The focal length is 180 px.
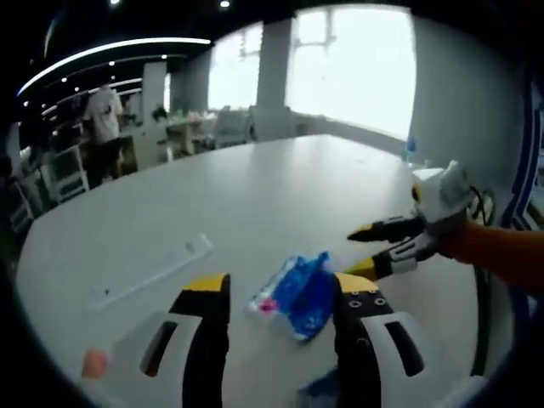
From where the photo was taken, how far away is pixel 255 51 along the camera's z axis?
238.1cm

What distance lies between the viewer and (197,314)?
0.07 metres

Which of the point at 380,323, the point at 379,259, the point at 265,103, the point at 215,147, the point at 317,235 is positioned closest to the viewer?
the point at 380,323

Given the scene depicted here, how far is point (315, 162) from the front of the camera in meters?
0.82

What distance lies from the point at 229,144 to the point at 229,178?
1.77m

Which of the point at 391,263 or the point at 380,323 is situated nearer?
the point at 380,323

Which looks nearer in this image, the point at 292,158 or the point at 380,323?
the point at 380,323

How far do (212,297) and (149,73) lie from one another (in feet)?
18.96

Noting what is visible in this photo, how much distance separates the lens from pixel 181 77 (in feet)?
13.58

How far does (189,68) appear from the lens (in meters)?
3.77

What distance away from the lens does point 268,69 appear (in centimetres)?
235.7

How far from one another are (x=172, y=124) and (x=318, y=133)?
2.38 metres

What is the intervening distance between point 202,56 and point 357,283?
17.341 feet

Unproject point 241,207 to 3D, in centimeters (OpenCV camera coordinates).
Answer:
(-9.3, 1.9, 44.3)

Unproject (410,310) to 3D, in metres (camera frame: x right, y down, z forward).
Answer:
(0.222, 0.186, 0.199)

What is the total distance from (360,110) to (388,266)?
2.15m

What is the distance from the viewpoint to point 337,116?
2024mm

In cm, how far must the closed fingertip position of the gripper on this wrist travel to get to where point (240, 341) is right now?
14.4

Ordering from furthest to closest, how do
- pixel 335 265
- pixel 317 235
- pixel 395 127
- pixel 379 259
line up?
pixel 395 127 → pixel 317 235 → pixel 335 265 → pixel 379 259

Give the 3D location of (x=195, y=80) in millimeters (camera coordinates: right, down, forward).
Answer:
(-2244, -3227, 3707)

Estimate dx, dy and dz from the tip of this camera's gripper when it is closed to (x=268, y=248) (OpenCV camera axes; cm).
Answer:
(-1.8, 4.0, 20.6)

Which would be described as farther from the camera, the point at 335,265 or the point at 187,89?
the point at 187,89

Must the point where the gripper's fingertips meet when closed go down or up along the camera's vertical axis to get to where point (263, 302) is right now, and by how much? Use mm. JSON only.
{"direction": "down", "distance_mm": 97}

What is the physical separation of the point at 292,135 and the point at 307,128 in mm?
1065

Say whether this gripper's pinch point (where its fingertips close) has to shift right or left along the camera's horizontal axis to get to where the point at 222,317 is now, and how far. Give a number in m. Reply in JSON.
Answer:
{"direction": "left", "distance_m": 0.024}

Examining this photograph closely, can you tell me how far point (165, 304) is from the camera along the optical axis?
0.20 metres

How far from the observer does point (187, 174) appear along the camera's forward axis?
60.7 cm
